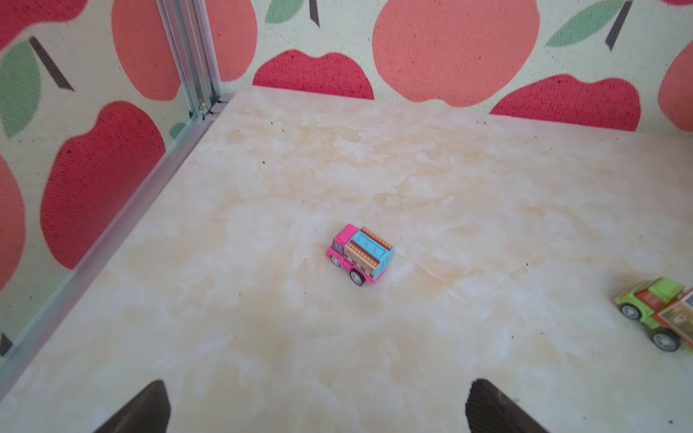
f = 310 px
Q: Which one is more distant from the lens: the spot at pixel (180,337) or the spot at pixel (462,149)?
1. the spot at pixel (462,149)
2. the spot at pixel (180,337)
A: 1
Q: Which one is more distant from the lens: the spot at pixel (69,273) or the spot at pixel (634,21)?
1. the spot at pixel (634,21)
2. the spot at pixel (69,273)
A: 1
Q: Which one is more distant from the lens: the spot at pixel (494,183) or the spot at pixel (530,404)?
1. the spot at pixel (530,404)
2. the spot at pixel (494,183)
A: 2
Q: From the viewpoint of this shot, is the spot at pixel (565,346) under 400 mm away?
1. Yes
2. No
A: 1
